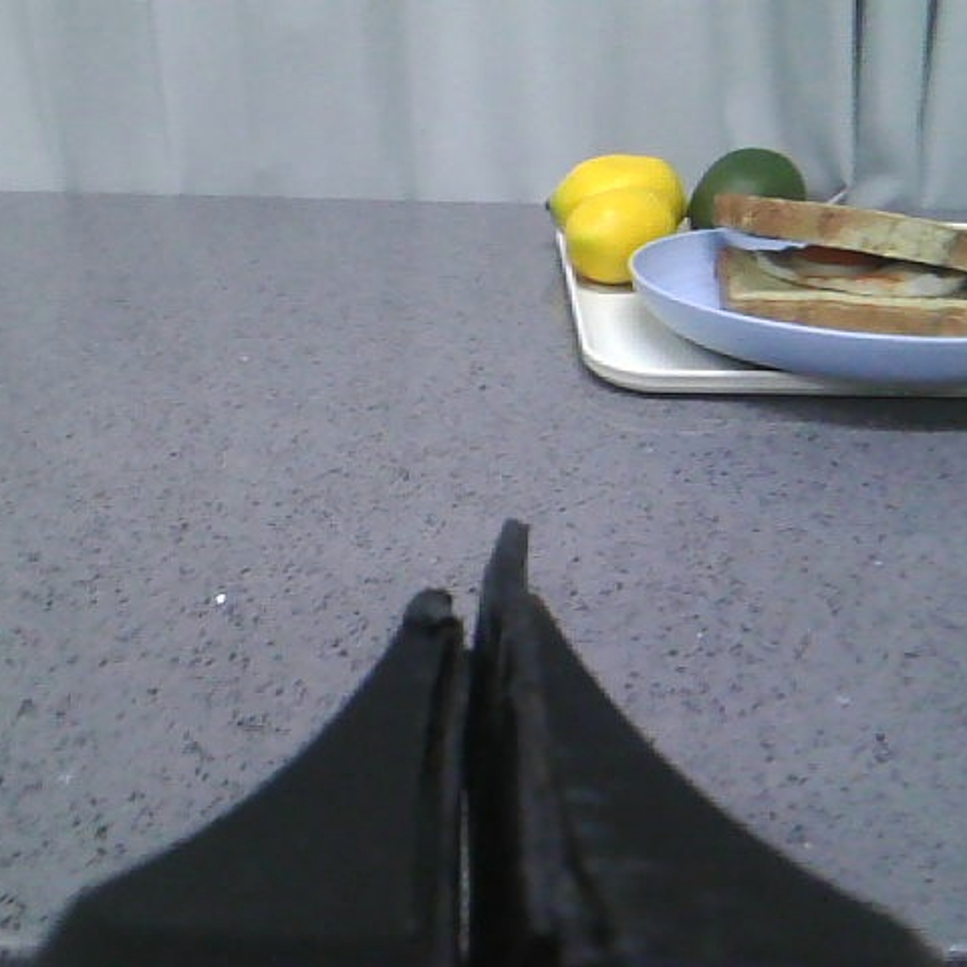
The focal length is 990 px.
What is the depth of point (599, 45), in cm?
72.6
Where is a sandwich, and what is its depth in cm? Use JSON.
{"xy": [863, 270], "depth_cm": 49.7}
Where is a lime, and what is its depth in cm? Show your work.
Location: (764, 172)
Edge pixels: (691, 198), (797, 166)
Span in pixels = √((797 - 691)² + (198 - 166)²) = 111 px
Physical span ≈ 7.0 cm
Distance from the camera = focal length × physical span / span in pixels = 990 × 7.0 / 111 = 62.4 cm
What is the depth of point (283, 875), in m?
0.062
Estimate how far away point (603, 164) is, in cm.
63.6
